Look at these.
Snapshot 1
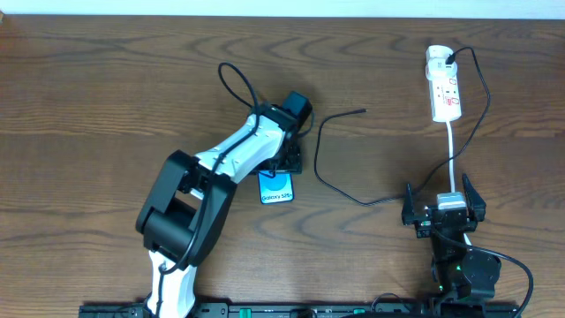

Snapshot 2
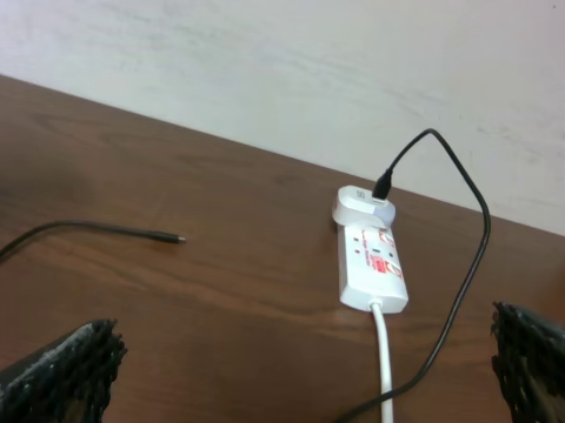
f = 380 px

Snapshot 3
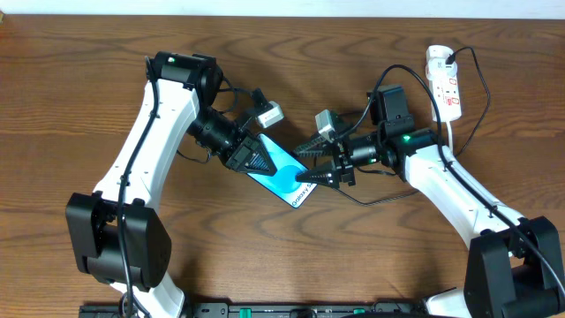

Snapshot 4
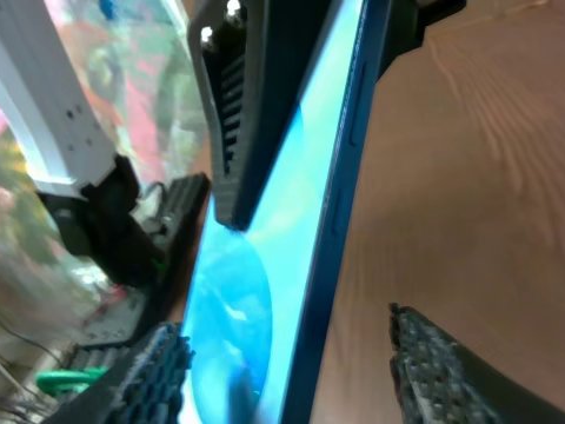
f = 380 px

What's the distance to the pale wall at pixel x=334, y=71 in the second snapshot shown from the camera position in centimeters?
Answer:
54.8
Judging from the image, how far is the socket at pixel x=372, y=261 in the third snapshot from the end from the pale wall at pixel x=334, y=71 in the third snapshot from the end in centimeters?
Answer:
30.6
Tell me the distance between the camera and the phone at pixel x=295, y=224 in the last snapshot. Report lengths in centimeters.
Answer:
9.1
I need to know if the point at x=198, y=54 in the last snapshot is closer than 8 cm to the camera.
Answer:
Nope
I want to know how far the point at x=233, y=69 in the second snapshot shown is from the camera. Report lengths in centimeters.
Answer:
55.8
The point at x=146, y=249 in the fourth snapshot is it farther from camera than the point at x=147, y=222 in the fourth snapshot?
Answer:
Nope
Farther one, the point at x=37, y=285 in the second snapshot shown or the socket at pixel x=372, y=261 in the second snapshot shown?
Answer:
socket at pixel x=372, y=261 in the second snapshot shown
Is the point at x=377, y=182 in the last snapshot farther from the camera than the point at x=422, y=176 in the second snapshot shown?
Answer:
Nope
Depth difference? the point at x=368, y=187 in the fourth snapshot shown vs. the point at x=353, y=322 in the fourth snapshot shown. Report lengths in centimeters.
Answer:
13.6
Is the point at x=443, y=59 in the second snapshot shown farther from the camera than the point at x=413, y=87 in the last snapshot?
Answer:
Nope
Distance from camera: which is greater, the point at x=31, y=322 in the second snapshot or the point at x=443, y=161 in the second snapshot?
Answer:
point at x=443, y=161 in the second snapshot
